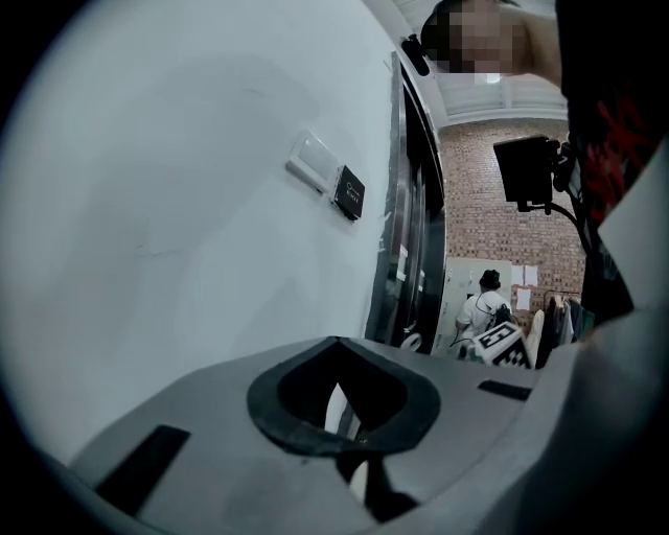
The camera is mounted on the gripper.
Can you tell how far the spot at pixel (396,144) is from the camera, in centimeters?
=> Looks like 43.6 cm.
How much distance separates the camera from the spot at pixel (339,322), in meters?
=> Maybe 0.311 m.
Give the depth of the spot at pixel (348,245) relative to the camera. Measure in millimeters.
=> Close to 318 mm.
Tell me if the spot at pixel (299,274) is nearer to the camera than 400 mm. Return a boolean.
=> True
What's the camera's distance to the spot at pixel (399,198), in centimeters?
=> The depth is 42.0 cm.
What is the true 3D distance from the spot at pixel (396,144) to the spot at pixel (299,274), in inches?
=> They're about 21.1 in apart.
